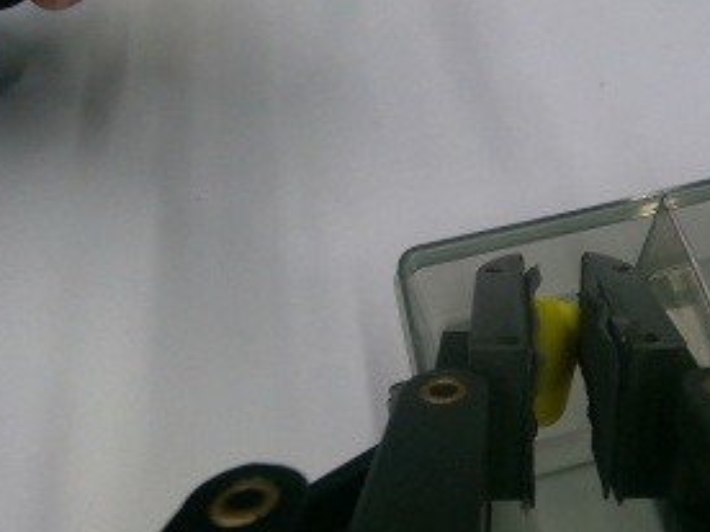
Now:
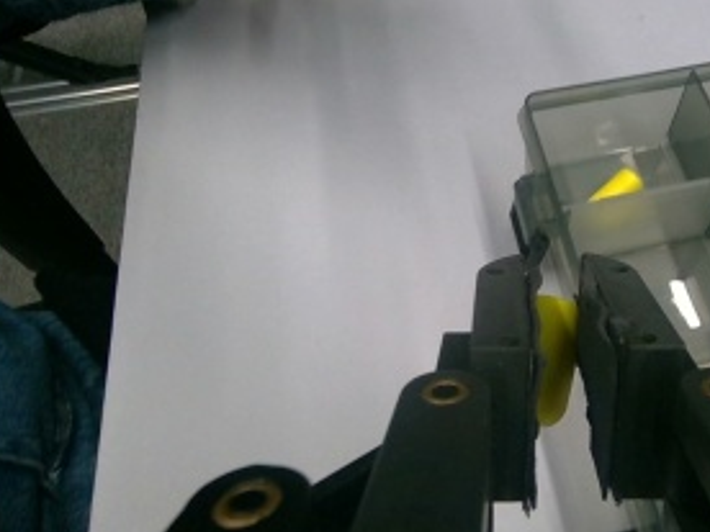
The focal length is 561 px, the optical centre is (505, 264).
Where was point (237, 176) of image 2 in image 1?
[30, 340]
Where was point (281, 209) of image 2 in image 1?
[84, 394]
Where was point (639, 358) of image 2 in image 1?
on the gripper
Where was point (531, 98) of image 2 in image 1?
[412, 253]
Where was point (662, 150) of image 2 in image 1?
hidden
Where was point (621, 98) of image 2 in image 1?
[560, 237]
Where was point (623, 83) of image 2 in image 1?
[560, 219]
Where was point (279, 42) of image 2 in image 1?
[118, 134]
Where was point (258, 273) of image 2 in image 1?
[32, 506]
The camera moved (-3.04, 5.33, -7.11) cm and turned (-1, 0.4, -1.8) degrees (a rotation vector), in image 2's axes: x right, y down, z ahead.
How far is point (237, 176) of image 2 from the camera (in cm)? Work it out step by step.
Same point in image 1: (30, 340)
Lens distortion: small
Without the rotation = (30, 340) rotated by (1, -0.4, 1.8) degrees = (22, 315)
Shift in x = 22 − 237 = -215 px
Pixels from centre = 22 − 505 = -483 px
Depth = (focal length × move right − pixels from centre × move ahead) ÷ shift = (561 × (-3.04) − (-483) × (-7.11)) ÷ (-215) = (-1705.44 − 3434.13) ÷ (-215) = -5139.57 ÷ (-215) = 23.9 cm
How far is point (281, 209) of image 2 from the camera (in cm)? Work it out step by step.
Same point in image 1: (84, 394)
Lens distortion: small
Without the rotation = (84, 394) rotated by (1, -0.4, 1.8) degrees = (76, 371)
Shift in x = 76 − 281 = -205 px
Pixels from centre = 76 − 505 = -429 px
Depth = (focal length × move right − pixels from centre × move ahead) ÷ shift = (561 × (-3.04) − (-429) × (-7.11)) ÷ (-205) = (-1705.44 − 3050.19) ÷ (-205) = -4755.63 ÷ (-205) = 23.2 cm
